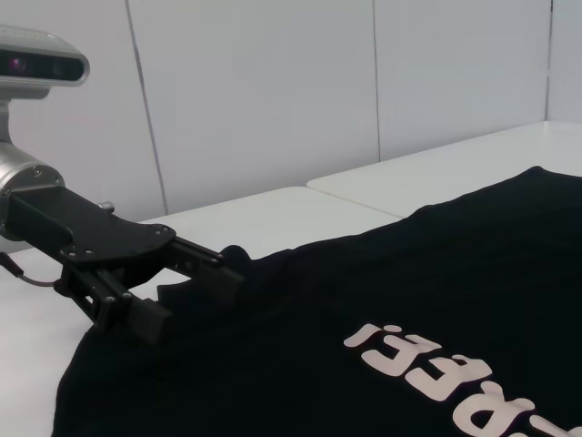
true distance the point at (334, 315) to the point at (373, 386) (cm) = 9.6
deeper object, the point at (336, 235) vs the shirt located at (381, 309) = point at (336, 235)
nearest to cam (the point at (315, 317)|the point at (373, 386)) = point at (373, 386)
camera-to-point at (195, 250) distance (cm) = 40.3
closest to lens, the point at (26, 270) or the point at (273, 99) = point at (26, 270)
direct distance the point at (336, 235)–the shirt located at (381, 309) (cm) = 19.2
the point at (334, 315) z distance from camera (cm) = 44.8
